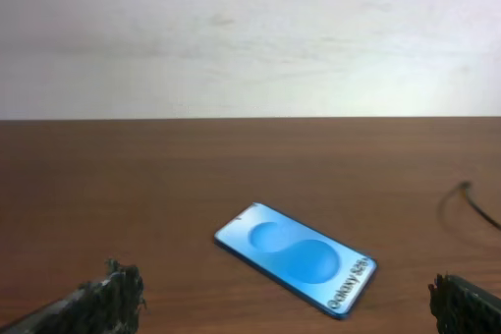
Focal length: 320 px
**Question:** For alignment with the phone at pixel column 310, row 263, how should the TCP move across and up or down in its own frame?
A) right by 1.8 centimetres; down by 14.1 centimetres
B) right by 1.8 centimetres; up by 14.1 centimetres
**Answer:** A

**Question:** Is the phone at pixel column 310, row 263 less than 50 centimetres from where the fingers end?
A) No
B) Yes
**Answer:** B

